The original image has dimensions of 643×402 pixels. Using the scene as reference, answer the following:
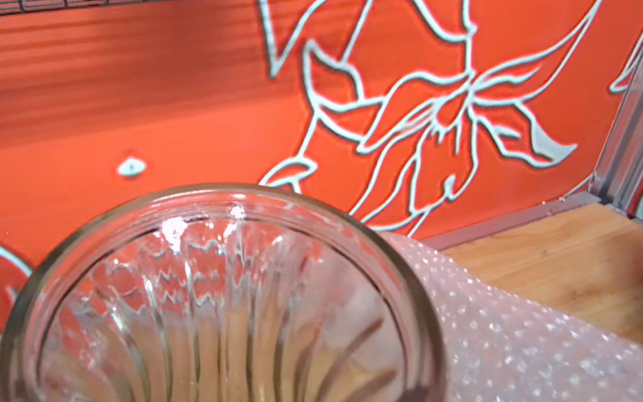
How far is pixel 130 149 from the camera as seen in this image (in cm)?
29.9

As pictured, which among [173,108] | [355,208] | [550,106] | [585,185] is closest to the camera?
[173,108]

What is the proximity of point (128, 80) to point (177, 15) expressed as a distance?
0.052 meters

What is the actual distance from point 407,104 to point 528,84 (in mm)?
149

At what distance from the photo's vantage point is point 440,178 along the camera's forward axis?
490 millimetres

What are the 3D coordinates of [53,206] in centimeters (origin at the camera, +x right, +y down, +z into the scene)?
(-19.4, 0.4, 28.6)

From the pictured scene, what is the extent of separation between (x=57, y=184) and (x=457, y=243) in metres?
0.400

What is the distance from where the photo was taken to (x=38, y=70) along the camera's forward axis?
242 mm

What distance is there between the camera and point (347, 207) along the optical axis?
44.1 centimetres

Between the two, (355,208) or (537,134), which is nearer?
(355,208)

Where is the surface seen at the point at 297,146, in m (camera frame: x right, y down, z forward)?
(-0.023, -0.044, 0.377)

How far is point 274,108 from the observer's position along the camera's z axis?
34.8 centimetres

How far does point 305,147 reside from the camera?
1.257 feet

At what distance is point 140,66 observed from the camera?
0.276 m

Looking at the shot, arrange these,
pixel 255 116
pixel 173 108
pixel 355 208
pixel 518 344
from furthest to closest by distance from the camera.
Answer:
pixel 355 208, pixel 255 116, pixel 173 108, pixel 518 344

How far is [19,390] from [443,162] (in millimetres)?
450

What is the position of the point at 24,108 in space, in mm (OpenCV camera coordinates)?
(-191, -56, 247)

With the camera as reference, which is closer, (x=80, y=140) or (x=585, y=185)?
(x=80, y=140)

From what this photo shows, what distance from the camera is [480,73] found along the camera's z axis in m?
0.450

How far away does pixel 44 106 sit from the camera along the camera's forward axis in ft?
0.832

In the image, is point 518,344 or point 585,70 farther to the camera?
point 585,70

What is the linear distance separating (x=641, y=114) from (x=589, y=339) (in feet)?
1.412

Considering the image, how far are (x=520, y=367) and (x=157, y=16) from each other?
0.280m
